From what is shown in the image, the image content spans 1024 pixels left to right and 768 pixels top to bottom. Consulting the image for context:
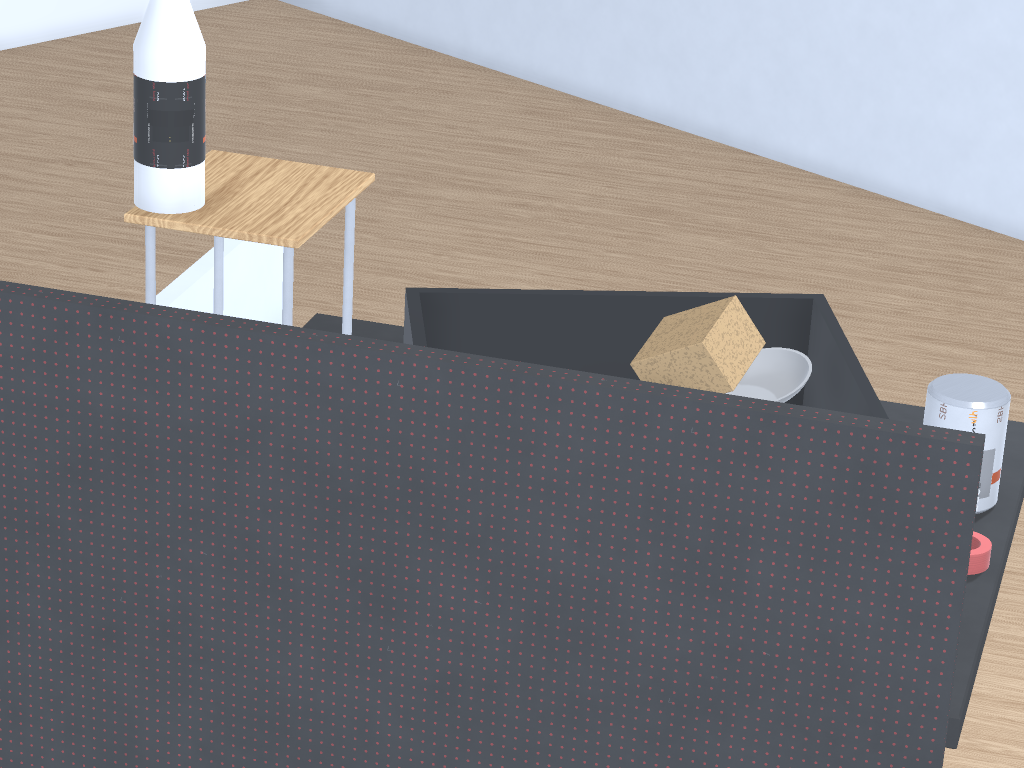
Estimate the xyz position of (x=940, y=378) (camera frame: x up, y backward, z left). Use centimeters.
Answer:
(0.5, -242.1, -38.5)

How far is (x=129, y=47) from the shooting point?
19.931ft

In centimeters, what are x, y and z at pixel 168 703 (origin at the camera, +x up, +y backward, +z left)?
(-22.8, -192.1, 24.5)

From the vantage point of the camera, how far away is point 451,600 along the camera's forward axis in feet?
5.987

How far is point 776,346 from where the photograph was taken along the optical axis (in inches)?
101.54

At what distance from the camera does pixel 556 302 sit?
8.340ft

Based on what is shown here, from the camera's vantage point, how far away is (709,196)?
5.320 meters

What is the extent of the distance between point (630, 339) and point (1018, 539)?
155.2 centimetres

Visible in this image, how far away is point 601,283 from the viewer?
484.4 cm

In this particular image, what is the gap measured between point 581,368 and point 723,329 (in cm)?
23.2

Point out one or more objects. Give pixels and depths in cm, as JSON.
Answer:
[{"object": "box", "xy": [701, 348], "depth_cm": 235.4}]

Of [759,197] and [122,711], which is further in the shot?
[759,197]

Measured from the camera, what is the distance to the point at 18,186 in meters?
5.170

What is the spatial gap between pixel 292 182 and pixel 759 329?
494 mm

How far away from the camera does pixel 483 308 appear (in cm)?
253.8

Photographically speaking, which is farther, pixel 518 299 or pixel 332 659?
pixel 518 299

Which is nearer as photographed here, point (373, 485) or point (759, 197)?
point (373, 485)

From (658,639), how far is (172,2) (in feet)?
2.437
